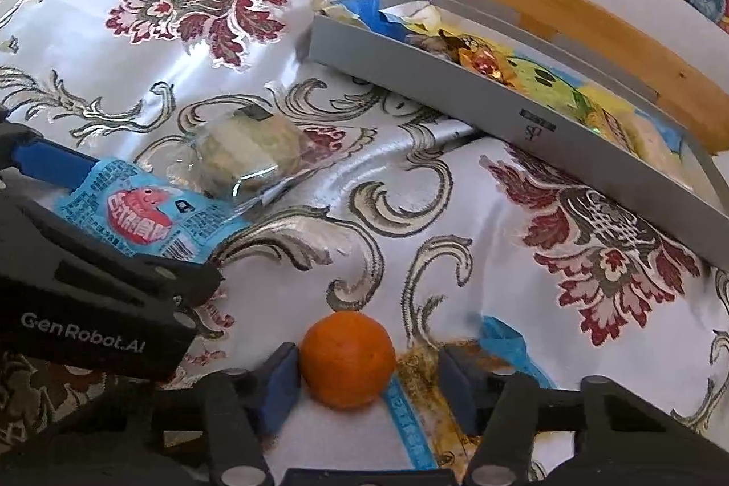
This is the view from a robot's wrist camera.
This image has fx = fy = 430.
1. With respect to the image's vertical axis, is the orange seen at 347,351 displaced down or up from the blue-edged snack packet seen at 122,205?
Down.
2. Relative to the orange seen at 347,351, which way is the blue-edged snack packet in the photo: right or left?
Left.
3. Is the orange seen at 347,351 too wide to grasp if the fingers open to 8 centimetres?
No.
